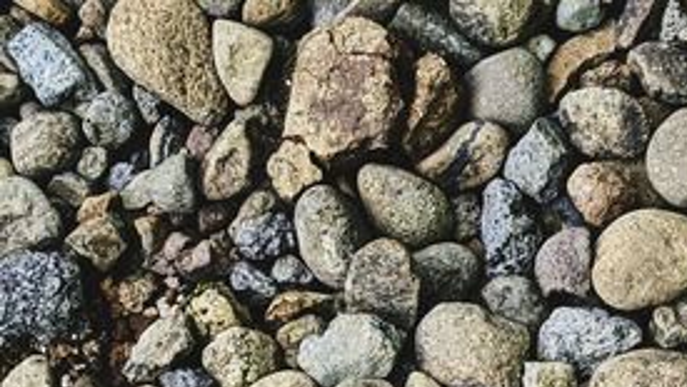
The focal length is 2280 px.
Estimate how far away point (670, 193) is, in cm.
71.6
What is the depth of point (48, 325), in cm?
71.5
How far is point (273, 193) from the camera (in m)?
0.728
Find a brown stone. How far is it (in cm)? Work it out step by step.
Location: (343, 88)
Edges: (326, 158), (363, 21)
Apparent size = √((363 − 326)² + (158 − 21)²) = 142 px
Real size ≈ 4.5 cm
Depth = focal length × real size / apparent size = 2280 × 4.5 / 142 = 72.3 cm
